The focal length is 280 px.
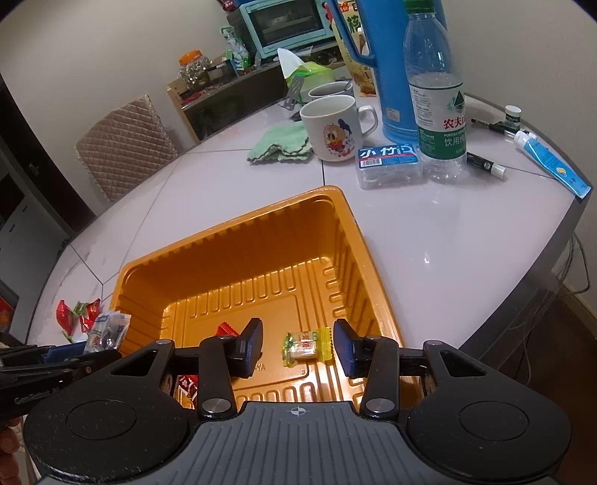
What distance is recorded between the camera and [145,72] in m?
1.006

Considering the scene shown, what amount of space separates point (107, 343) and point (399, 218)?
31.9cm

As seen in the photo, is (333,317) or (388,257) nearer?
(333,317)

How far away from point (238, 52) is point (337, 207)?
126.3 cm

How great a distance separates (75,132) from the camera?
0.992 metres

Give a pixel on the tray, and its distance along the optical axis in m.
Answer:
[230, 228], 0.270 m

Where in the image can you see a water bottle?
(437, 92)

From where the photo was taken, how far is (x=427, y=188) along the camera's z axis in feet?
1.034

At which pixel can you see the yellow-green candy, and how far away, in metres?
[306,344], 0.225 metres

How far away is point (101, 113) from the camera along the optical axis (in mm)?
1016

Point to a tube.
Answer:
[552, 164]

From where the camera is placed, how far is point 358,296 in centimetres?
20.2

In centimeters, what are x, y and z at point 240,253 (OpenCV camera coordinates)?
(-6.0, -0.5, 28.8)

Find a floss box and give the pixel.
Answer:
(388, 164)

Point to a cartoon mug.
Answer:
[332, 126]

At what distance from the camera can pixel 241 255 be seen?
11.39 inches

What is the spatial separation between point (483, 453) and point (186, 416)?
6.3cm

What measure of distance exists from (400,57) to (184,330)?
1.415 feet

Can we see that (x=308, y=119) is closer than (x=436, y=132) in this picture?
No

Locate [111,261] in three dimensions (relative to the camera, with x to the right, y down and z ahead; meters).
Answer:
(-0.361, 0.006, 0.450)

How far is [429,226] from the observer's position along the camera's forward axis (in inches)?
11.07

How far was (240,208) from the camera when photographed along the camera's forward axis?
1.334ft

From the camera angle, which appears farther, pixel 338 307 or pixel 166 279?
pixel 166 279
